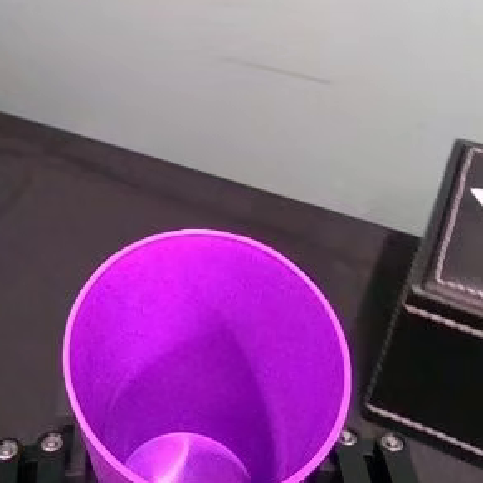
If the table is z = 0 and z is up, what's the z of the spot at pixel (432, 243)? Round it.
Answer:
It's 9 cm up.
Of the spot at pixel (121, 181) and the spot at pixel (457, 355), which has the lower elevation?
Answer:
The spot at pixel (121, 181) is lower.
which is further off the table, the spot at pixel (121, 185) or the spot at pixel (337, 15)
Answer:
The spot at pixel (337, 15) is higher.
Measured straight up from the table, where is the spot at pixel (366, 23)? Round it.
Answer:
It's 2 cm up.
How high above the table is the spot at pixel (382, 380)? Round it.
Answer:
Its height is 3 cm.
